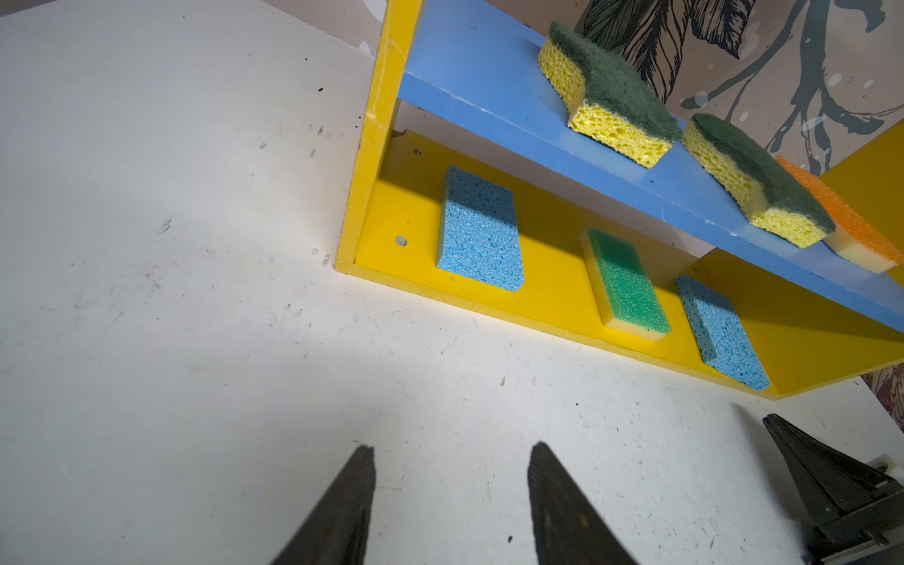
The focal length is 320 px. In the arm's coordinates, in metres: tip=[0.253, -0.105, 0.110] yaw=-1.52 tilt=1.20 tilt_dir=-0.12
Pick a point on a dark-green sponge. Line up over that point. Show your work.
Dark-green sponge: at (754, 180)
Spot straight below the gripper: (368, 503)
Gap right in the picture ≈ 0.211 m
Gap up in the picture ≈ 0.167 m
Picture right, in the arm's axes = (cos(yaw), sin(yaw)) = (cos(-1.52), sin(-1.52)) = (0.051, -0.999)
Picture up, in the arm's axes = (-sin(yaw), cos(yaw)) = (0.999, 0.051)
Move = gap right × picture right + gap up × picture up = 0.211 × (0.051, -0.999) + 0.167 × (0.999, 0.051) = (0.178, -0.202) m
New position = tip + move = (0.253, -0.105) + (0.178, -0.202) = (0.431, -0.307) m
Distance to move = √(0.178² + (-0.202)²) = 0.269 m
Lined up to begin with (within 0.02 m)? 0.269 ≥ 0.02, so no
